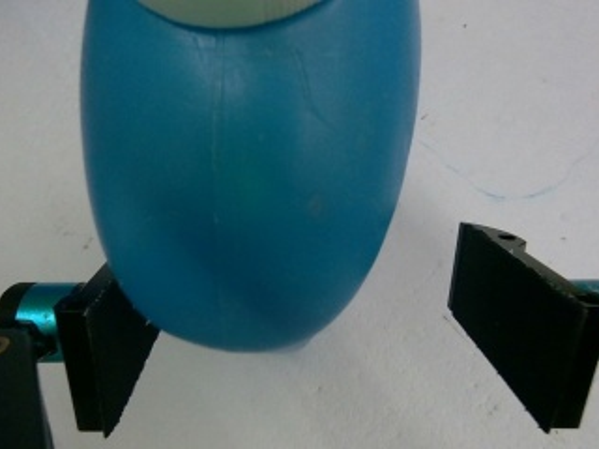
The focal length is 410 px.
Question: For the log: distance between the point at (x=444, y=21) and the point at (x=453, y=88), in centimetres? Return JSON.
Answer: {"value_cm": 5.0}

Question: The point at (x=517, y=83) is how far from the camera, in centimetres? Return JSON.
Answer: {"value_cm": 24.9}

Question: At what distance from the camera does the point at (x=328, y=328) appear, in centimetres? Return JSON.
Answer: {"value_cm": 20.4}

